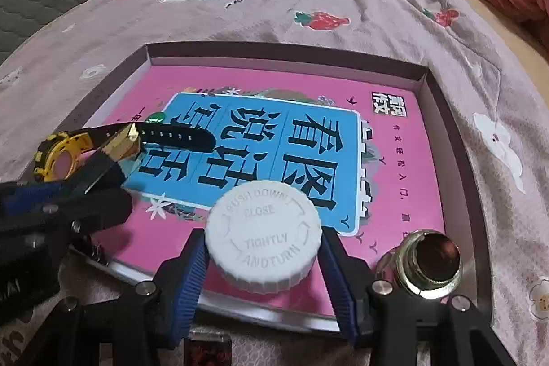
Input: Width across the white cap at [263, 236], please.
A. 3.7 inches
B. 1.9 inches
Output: B
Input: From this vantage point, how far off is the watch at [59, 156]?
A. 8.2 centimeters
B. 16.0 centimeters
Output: B
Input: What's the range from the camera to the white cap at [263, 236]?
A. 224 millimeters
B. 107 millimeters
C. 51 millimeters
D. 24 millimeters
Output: B
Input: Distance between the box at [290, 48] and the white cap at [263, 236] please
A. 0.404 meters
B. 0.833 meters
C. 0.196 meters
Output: C
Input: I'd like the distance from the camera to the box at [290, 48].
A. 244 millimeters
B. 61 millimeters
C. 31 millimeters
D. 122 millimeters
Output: A
